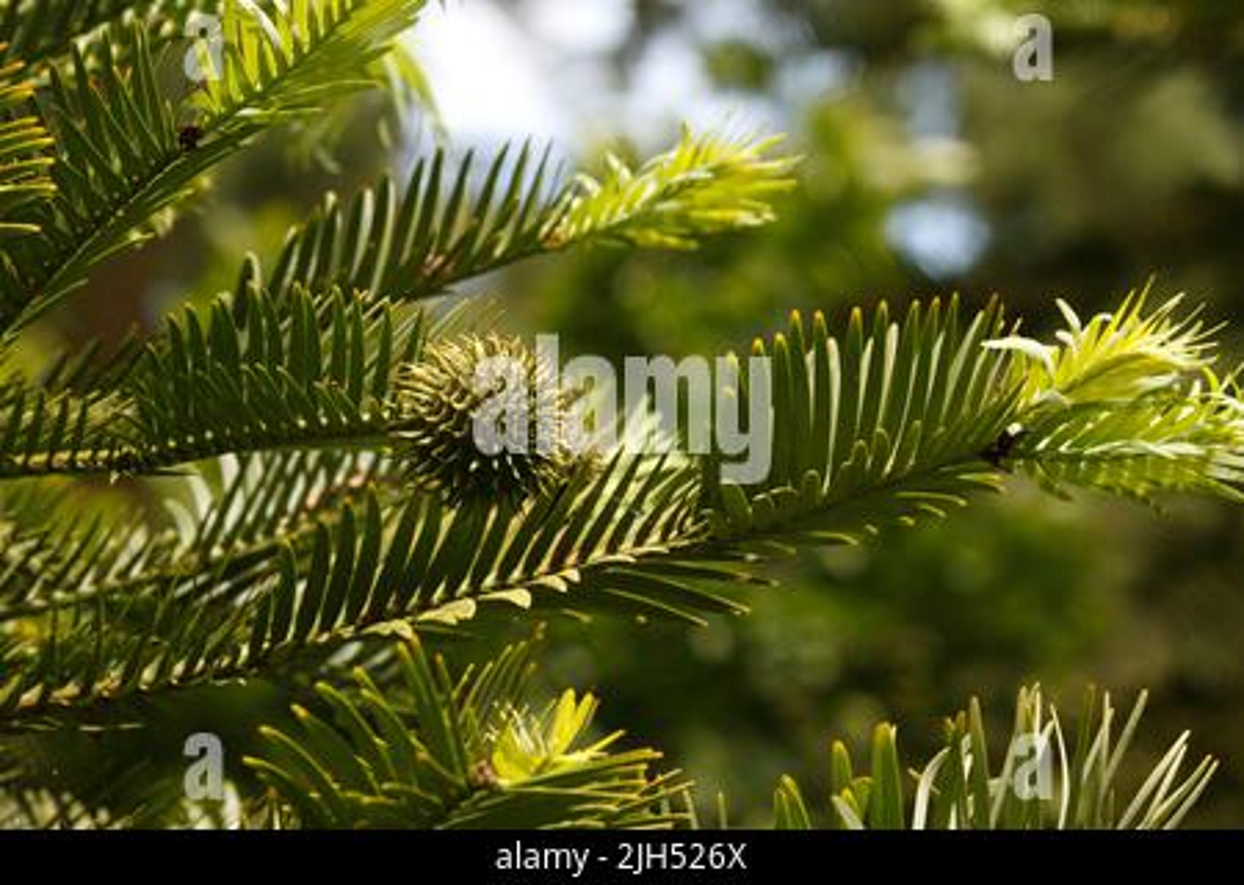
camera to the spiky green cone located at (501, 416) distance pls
Approximately 47.1 cm
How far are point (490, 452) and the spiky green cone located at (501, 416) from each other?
Approximately 0.8 cm
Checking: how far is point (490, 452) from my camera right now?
Approximately 46.7 cm
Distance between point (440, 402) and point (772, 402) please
Approximately 6.4 cm
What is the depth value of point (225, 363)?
Approximately 47.1 cm
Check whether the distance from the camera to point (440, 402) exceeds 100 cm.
No
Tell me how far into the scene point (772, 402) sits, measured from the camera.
Approximately 45.8 cm
